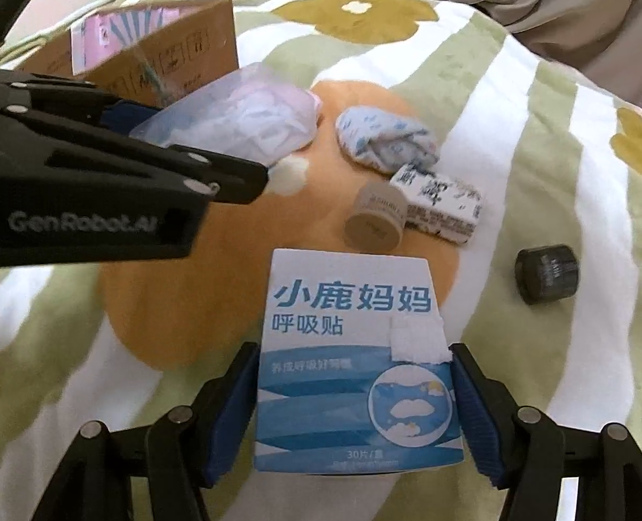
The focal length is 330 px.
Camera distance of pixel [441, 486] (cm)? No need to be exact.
13 centimetres

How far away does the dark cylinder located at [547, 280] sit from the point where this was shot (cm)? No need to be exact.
15 centimetres

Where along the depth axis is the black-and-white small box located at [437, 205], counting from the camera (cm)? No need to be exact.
18 centimetres

